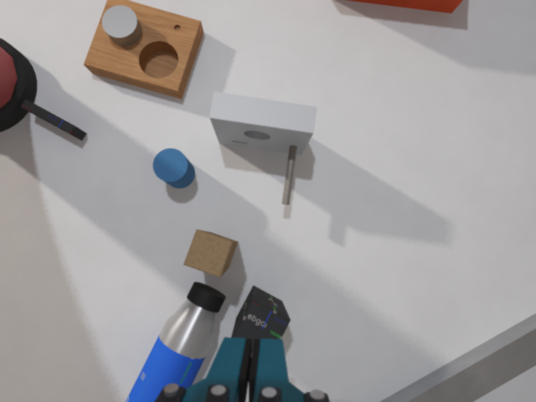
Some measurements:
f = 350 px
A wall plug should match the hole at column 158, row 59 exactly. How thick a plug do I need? About 1.4 inches
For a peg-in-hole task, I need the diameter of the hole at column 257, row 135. About 0.9 inches
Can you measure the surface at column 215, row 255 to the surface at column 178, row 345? About 3.4 inches
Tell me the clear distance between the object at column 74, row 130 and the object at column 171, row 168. About 3.2 inches
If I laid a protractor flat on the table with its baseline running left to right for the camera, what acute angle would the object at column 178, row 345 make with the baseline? About 64°
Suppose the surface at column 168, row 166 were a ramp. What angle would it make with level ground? About 0°
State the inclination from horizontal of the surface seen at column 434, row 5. About 90°
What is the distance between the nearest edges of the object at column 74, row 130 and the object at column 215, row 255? About 5.8 inches
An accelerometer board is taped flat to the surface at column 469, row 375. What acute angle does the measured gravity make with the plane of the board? About 90°
